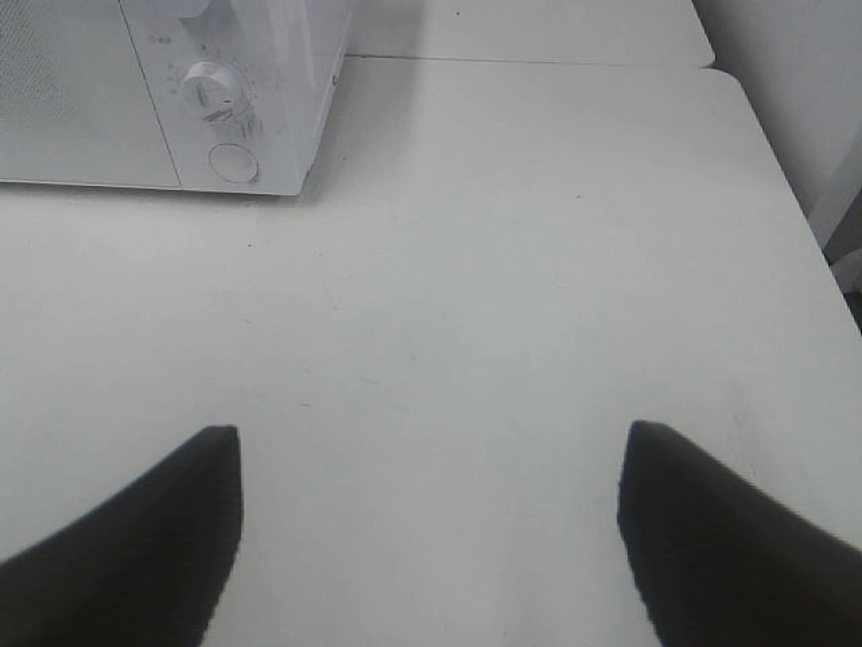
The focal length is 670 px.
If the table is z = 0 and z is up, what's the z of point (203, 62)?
~12.8 cm
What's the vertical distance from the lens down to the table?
~35.6 cm
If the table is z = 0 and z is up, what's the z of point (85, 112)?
~8.4 cm
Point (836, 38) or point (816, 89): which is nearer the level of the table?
Point (816, 89)
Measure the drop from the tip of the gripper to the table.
~24.5 cm
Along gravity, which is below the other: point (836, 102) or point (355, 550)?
Point (355, 550)
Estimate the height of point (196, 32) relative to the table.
~14.8 cm
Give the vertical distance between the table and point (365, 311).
~0.0 cm
